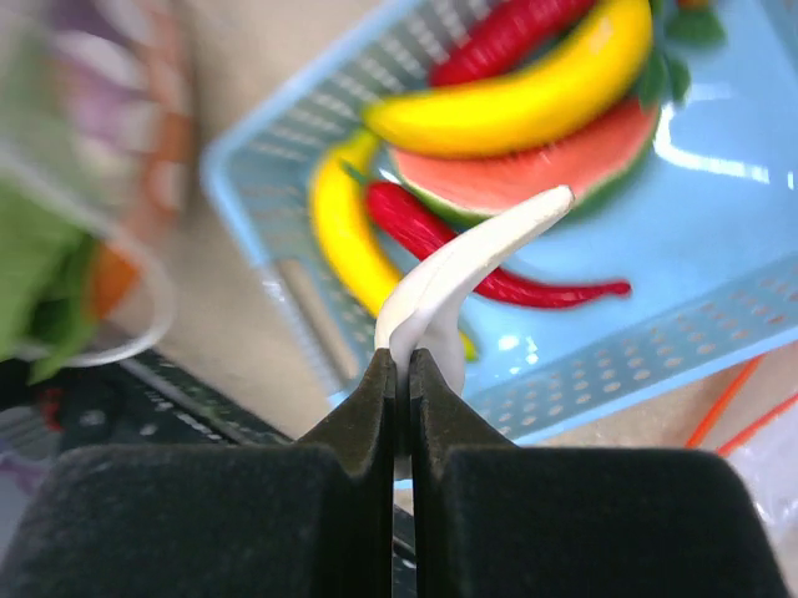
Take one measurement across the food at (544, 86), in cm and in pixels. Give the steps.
Actual size ~ 13.4 cm
Edges: (404, 149), (652, 38)
Size in the image = sqrt((652 - 404)**2 + (149 - 38)**2) = 272 px
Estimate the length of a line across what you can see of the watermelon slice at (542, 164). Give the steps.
Actual size ~ 12.5 cm
Edges: (415, 192), (650, 142)
Size in the image = sqrt((650 - 415)**2 + (192 - 142)**2) = 240 px
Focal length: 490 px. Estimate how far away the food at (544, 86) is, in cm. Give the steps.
Distance from the camera = focal length * actual size / size in the image = 490 * 13.4 / 272 = 24.1 cm
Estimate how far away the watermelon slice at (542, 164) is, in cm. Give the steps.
Distance from the camera = focal length * actual size / size in the image = 490 * 12.5 / 240 = 25.5 cm
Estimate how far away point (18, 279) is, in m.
0.21
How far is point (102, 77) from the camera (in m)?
0.26
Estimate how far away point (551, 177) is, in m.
0.26
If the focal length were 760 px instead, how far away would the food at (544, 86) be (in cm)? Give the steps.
Distance from the camera = focal length * actual size / size in the image = 760 * 13.4 / 272 = 37.4 cm
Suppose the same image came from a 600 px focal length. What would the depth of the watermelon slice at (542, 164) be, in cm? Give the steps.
Distance from the camera = focal length * actual size / size in the image = 600 * 12.5 / 240 = 31.2 cm
